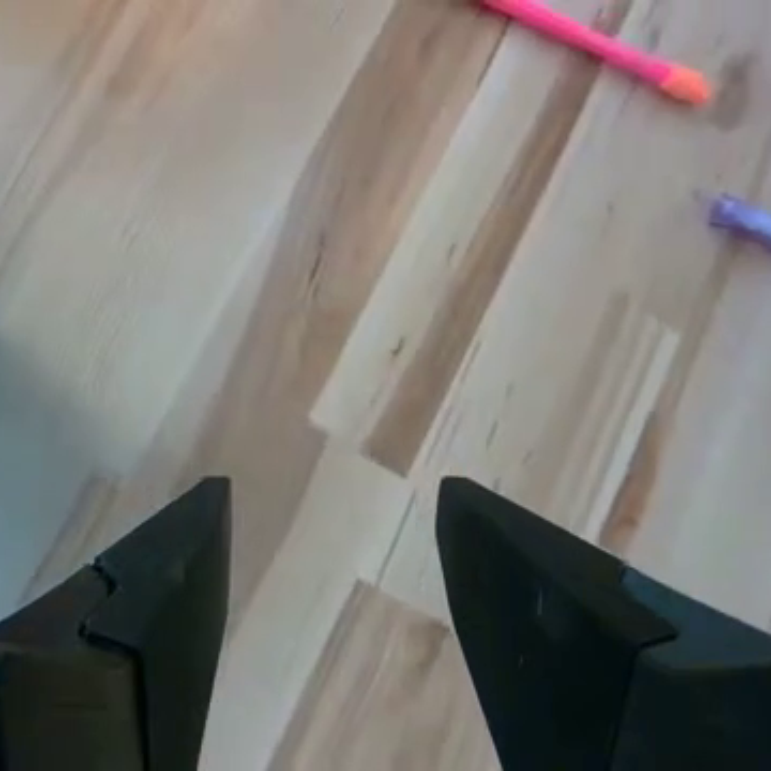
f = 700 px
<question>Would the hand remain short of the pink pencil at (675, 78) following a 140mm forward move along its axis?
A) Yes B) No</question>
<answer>A</answer>
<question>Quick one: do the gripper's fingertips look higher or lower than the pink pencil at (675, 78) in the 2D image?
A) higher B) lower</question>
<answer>B</answer>
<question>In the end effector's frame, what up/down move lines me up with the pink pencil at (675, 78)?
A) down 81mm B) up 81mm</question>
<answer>B</answer>
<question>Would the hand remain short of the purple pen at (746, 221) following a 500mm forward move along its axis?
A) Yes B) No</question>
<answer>B</answer>
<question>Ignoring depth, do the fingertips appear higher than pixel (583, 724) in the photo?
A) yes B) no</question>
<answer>A</answer>
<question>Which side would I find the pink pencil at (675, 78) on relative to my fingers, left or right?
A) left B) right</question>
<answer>B</answer>
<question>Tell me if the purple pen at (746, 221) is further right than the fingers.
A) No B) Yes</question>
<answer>B</answer>
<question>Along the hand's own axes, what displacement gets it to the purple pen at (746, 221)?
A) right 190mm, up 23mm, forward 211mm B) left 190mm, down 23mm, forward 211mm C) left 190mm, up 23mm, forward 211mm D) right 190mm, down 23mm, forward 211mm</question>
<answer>A</answer>
